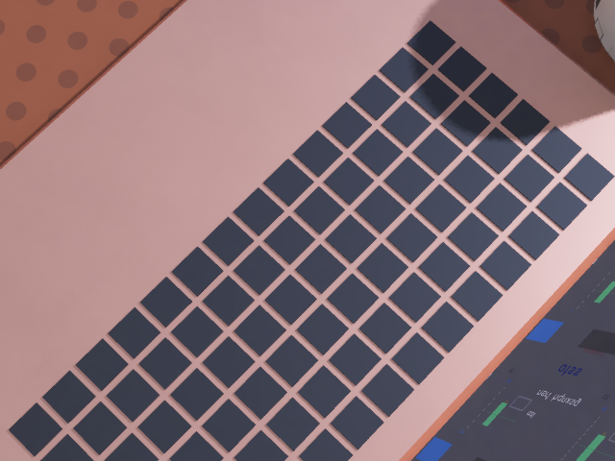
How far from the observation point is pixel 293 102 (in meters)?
0.556

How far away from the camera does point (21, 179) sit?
0.544m

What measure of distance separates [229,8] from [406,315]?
167 millimetres

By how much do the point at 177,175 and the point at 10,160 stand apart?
2.96 inches

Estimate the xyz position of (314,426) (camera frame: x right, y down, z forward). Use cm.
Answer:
(0.3, 8.2, 51.1)

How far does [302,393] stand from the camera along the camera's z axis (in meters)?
0.516

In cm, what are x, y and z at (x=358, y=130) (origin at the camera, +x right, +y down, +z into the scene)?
(2.3, -4.5, 55.1)

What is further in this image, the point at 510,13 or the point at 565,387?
the point at 510,13

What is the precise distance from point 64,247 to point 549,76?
23.2 centimetres

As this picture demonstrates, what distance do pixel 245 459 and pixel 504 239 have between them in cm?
14.8

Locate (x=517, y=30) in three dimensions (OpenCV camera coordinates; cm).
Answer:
(9.8, -9.3, 56.8)

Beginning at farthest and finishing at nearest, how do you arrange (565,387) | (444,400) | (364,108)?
(364,108), (444,400), (565,387)

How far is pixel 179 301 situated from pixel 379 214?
9.5 cm

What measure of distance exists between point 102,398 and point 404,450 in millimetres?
129

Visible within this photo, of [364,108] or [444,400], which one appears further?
[364,108]

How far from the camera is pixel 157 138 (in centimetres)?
55.0

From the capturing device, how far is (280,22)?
568mm

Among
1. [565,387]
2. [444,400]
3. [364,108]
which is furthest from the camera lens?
[364,108]

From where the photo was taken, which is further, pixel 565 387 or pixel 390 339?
pixel 390 339

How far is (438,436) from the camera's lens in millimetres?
500

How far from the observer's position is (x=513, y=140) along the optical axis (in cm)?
55.2

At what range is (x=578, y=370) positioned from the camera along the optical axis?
464 millimetres

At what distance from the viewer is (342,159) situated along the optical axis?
548 millimetres
